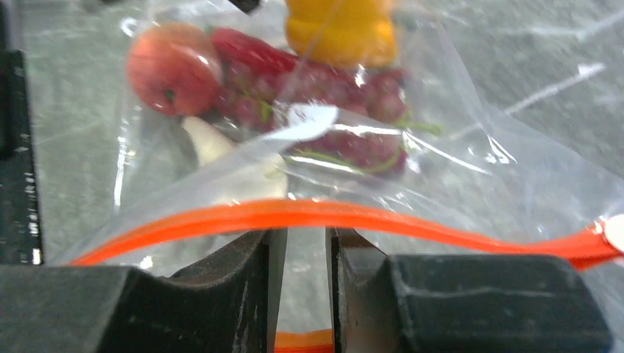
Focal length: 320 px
### The orange-yellow bell pepper seen at (338,29) is on the left or the right of the end effector?
(A) left
(B) right
B

### How far ahead of your fingertips is the orange-yellow bell pepper seen at (338,29), counting only the way the gripper faces?
(A) 8 cm
(B) 6 cm
(C) 4 cm
(D) 12 cm
D

